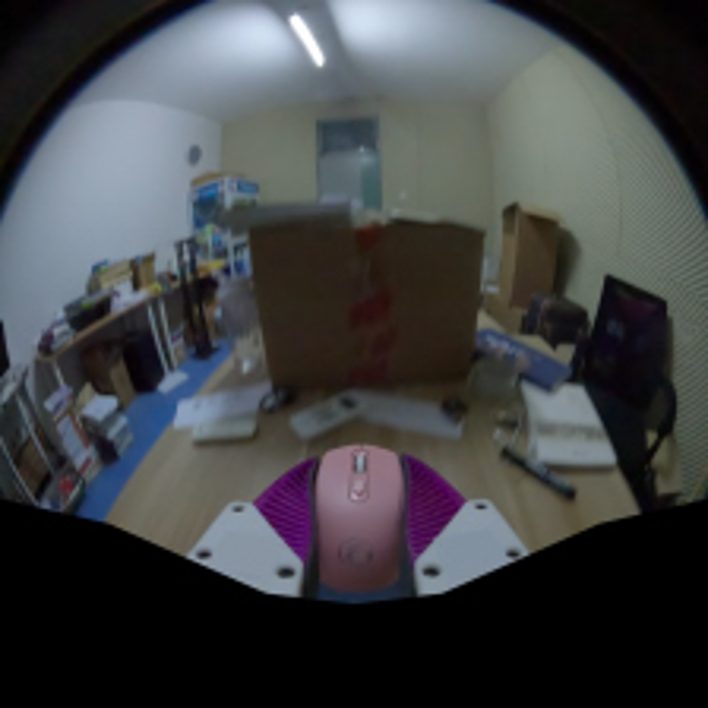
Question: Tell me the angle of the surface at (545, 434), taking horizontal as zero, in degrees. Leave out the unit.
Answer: 1

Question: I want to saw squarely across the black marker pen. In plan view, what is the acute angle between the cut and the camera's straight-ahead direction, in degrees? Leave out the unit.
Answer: 57

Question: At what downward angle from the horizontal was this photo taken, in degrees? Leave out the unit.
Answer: 27

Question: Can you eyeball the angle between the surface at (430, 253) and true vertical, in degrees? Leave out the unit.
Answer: 2

